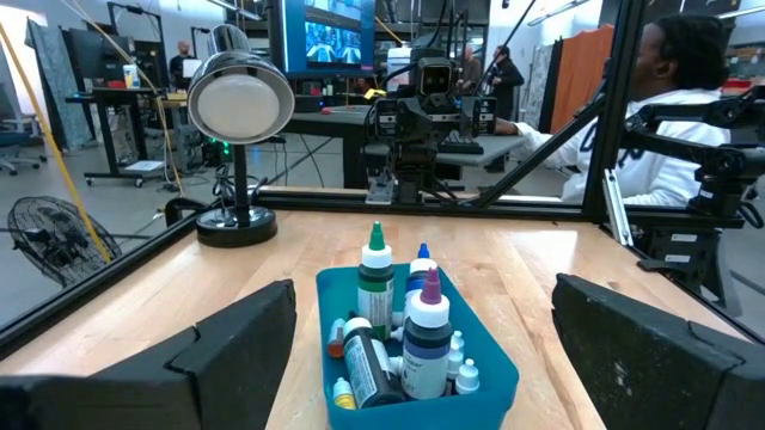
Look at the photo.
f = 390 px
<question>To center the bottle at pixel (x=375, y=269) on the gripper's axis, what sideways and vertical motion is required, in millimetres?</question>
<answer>19 millimetres to the left, then 98 millimetres down</answer>
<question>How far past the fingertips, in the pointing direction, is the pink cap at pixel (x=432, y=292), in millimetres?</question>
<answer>around 130 millimetres</answer>
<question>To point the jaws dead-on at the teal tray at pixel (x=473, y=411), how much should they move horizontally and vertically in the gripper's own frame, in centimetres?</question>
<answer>4.8 centimetres to the right, then 15.2 centimetres down</answer>
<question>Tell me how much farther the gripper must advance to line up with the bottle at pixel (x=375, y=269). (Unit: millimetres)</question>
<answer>around 200 millimetres</answer>
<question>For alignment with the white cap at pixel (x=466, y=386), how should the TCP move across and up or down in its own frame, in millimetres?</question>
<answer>47 millimetres to the right, then 152 millimetres down</answer>
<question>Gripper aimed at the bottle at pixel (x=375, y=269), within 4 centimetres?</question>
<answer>no</answer>
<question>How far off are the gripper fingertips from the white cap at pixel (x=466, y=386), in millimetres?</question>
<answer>around 200 millimetres</answer>
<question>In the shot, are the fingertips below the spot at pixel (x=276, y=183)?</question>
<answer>yes</answer>
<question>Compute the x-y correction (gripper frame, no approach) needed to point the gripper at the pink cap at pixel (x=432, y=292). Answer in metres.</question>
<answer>0.020 metres to the right, then 0.079 metres down</answer>
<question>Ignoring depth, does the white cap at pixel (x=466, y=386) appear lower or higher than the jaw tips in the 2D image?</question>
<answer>lower</answer>
